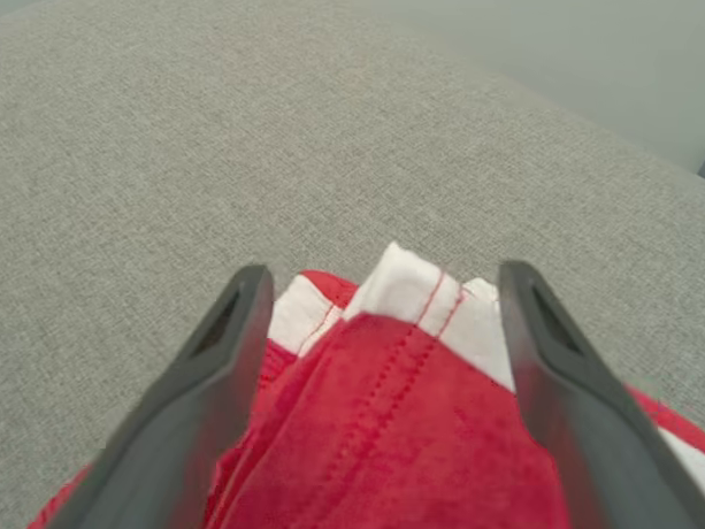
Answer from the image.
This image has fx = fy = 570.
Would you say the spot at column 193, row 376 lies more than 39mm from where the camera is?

Yes.

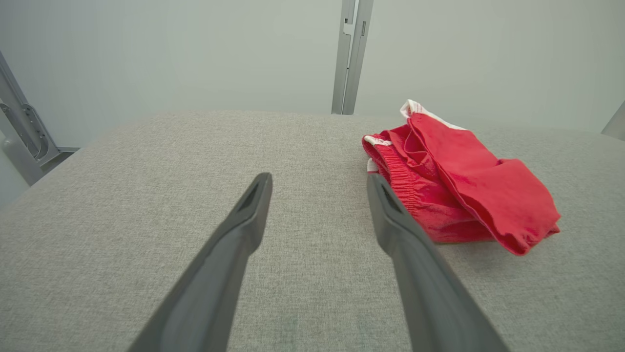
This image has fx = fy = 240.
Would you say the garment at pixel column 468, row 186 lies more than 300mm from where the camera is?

No.

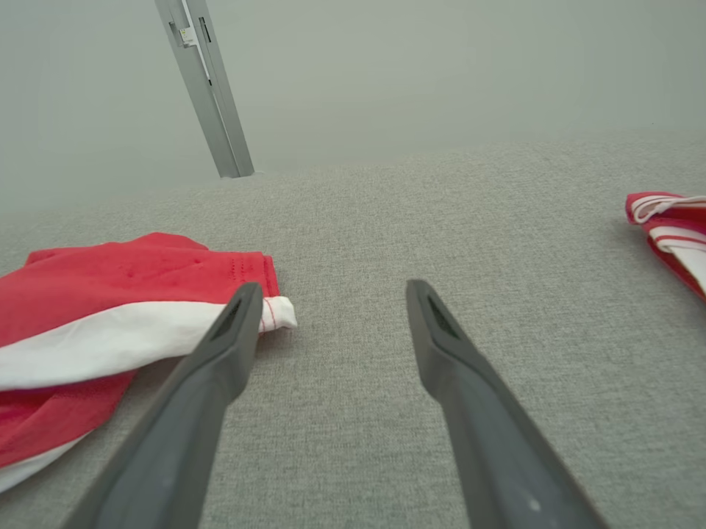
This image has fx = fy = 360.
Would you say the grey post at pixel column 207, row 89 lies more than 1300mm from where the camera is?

No.

